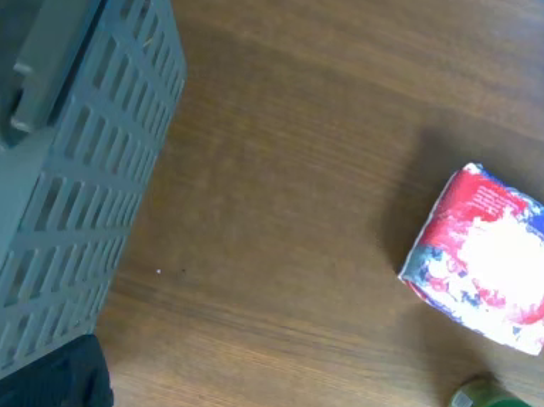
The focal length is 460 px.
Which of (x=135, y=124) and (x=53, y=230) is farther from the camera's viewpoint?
(x=135, y=124)

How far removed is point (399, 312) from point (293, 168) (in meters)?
0.173

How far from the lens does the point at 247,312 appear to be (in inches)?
17.25

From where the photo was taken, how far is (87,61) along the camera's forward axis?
0.681 feet

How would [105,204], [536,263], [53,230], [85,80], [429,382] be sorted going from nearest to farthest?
[85,80] → [53,230] → [105,204] → [536,263] → [429,382]

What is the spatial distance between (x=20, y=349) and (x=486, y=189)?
0.349 m

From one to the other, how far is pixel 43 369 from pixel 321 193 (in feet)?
1.218

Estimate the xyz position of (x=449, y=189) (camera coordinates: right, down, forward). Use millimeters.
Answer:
(161, -13, 400)

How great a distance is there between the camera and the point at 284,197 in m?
0.446

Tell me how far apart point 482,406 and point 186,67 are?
16.03 inches

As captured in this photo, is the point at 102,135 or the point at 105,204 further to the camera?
the point at 105,204

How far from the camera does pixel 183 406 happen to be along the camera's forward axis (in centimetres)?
43.4

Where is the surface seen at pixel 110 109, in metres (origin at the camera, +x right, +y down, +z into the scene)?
(-0.084, -0.050, 0.257)

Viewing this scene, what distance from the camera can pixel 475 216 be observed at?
377 millimetres

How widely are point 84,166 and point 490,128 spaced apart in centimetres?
37.4

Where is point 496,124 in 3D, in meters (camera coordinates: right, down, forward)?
(0.228, -0.081, 0.441)

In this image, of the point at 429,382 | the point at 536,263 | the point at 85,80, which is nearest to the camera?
the point at 85,80

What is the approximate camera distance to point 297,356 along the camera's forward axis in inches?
17.01

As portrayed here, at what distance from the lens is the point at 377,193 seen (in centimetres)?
44.1

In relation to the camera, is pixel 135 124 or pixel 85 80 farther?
pixel 135 124

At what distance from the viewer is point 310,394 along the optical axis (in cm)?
42.8

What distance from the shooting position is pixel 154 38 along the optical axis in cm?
30.4

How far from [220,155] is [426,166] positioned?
0.201 m
